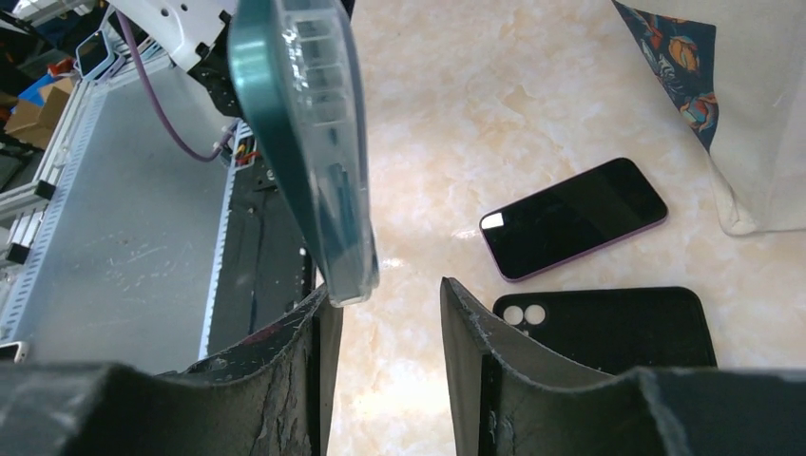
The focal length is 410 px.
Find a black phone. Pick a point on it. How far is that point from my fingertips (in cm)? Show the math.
Where the fingertips would meet: pixel (392, 287), depth: about 14.9 cm
Black phone: pixel (605, 204), depth: about 35.4 cm
Forward = object depth - fingertip depth = 35.4 - 14.9 = 20.5 cm
Right of the fingertips: about 17.9 cm
Down from the fingertips: about -4.3 cm
Distance = sqrt(forward^2 + right^2 + down^2) = sqrt(20.5^2 + 17.9^2 + (-4.3)^2) = 27.6 cm
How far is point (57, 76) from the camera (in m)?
2.03
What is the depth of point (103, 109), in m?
0.77
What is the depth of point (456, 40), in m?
0.52
